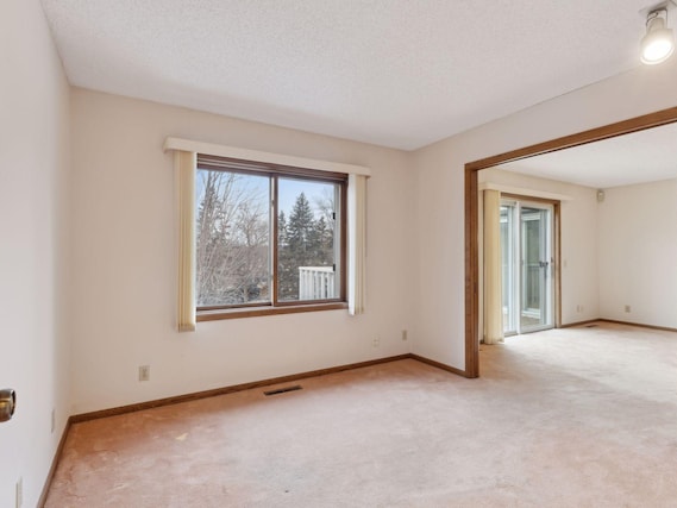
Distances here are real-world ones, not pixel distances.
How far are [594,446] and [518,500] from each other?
3.01 ft

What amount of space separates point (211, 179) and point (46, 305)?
1696 millimetres

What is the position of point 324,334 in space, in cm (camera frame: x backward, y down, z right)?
(-379, 84, -15)

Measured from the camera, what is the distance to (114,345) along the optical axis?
2.79 metres

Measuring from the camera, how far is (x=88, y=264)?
270 cm

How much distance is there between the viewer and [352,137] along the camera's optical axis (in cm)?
390

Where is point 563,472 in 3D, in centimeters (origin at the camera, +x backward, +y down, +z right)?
(-209, 124, 127)

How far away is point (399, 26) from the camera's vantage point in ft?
6.73

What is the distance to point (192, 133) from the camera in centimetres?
309

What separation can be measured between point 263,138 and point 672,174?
20.3 ft

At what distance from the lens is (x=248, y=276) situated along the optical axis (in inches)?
137

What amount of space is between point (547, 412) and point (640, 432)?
0.56 meters

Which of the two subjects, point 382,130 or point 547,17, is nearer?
point 547,17

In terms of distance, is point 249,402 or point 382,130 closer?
point 249,402

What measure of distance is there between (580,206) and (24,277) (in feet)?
25.0

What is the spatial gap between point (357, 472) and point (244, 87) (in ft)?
8.90

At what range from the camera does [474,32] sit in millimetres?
2116

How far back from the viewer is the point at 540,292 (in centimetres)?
626

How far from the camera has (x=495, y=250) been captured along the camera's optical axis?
5.14 m

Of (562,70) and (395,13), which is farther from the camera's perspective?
(562,70)

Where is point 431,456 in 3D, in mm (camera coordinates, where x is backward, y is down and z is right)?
(-2259, 1246, 569)

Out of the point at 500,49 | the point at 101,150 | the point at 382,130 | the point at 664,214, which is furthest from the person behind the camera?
the point at 664,214

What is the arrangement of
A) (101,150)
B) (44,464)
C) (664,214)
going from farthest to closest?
(664,214)
(101,150)
(44,464)
